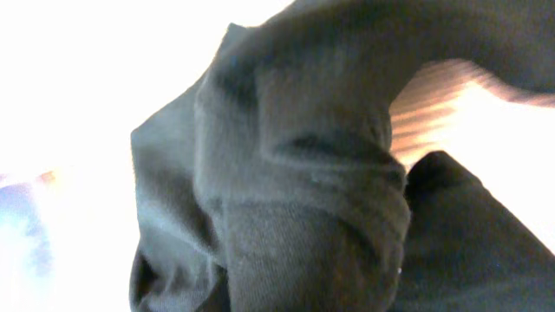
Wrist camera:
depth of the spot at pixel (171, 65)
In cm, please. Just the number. 21.9
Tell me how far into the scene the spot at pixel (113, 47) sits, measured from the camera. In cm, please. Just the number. 22.9
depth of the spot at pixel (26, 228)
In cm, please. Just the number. 30.4
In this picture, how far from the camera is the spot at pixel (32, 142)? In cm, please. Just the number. 27.4
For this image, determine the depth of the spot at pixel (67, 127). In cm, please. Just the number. 26.0
